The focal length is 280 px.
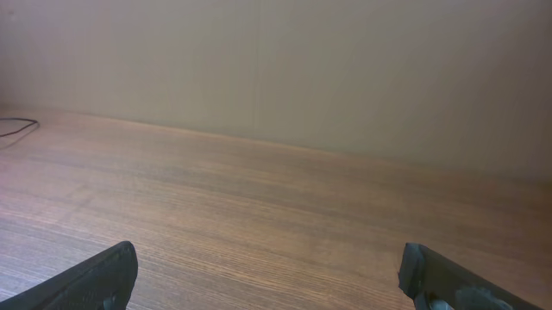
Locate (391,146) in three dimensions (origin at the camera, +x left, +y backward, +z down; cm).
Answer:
(-25.3, -59.9, -1.6)

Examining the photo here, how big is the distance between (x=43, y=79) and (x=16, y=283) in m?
0.684

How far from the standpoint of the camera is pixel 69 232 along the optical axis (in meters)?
0.356

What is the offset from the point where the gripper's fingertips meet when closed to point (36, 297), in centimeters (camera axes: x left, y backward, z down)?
(4.9, 3.7, -0.5)

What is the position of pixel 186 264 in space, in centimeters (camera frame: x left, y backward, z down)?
(9.9, -32.0, 12.7)

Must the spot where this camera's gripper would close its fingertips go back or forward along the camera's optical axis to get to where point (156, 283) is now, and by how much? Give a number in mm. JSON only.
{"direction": "forward", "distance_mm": 201}

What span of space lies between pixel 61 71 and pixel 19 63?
136 mm

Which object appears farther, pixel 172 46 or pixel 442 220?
pixel 172 46

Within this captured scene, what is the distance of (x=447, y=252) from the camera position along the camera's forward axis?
36.0 centimetres

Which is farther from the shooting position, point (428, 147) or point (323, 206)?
point (428, 147)

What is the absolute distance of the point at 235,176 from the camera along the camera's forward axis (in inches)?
19.87

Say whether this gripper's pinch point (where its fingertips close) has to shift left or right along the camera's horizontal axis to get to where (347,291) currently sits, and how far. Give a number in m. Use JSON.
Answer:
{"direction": "right", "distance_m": 0.080}

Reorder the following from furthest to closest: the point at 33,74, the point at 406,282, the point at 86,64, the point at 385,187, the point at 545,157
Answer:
the point at 33,74, the point at 86,64, the point at 545,157, the point at 385,187, the point at 406,282

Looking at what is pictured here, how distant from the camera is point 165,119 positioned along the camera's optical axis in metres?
0.714

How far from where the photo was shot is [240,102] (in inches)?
25.34

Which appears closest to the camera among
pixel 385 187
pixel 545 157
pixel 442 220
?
pixel 442 220

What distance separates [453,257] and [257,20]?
522mm

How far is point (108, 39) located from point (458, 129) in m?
0.800

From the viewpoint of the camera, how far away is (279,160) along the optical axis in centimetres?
57.1

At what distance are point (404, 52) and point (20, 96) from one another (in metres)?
1.020

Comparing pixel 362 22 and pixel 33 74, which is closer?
pixel 362 22

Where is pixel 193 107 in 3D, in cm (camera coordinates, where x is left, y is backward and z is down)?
(19.3, -67.9, -11.4)

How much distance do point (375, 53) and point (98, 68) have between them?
0.658 meters

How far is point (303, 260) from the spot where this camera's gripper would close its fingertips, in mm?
261

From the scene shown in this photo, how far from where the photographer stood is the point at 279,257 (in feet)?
1.110

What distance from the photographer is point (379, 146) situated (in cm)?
60.6

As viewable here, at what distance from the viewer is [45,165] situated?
1.651ft
